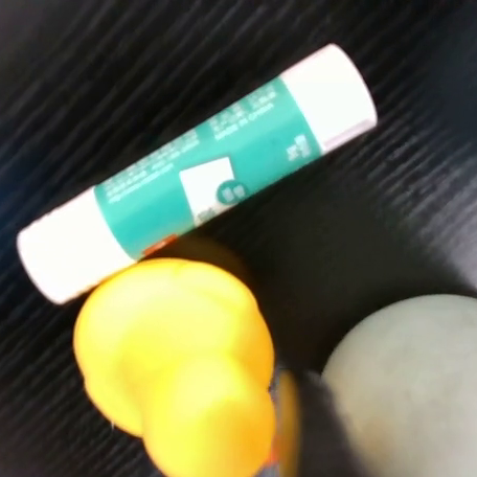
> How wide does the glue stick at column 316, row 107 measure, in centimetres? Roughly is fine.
2 centimetres.
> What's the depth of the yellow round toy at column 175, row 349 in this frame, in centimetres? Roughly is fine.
14 centimetres.
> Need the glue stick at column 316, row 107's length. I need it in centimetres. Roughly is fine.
9 centimetres.
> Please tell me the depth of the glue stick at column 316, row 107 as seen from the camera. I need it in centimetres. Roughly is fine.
14 centimetres.
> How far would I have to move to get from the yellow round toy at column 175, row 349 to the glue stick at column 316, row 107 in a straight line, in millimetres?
61 millimetres.
